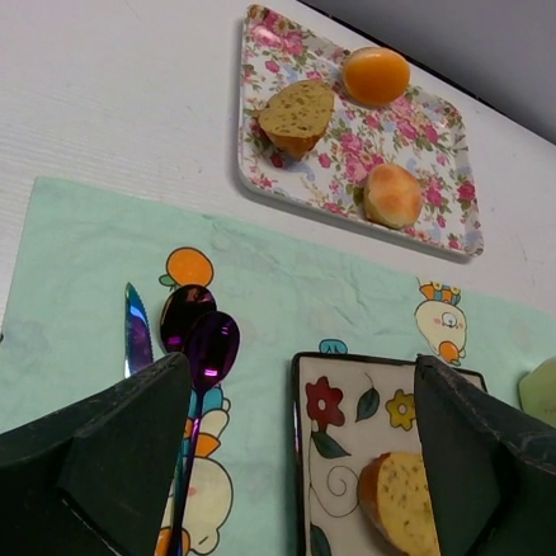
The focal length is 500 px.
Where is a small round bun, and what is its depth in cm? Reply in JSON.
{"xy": [394, 202], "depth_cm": 46.6}
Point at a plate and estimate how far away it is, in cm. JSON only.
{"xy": [417, 132], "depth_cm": 58.0}
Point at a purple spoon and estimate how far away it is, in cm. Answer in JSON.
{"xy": [213, 342], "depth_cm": 33.6}
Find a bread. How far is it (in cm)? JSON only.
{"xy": [295, 119], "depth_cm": 42.9}
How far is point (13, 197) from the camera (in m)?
0.320
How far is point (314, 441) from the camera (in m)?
0.364
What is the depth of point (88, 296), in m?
0.325
